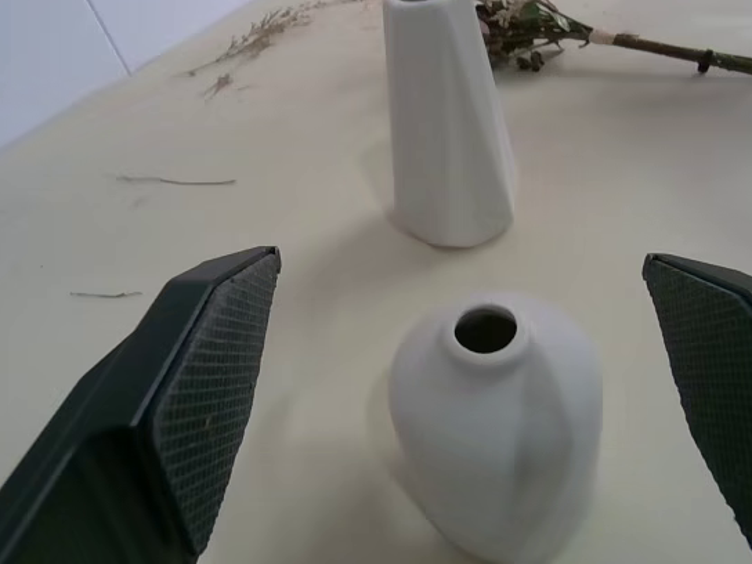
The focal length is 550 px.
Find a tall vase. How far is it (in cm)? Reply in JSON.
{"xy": [451, 152], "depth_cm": 27.8}
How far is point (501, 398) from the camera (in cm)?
14.4
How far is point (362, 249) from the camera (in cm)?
32.1
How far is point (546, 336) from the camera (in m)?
0.153
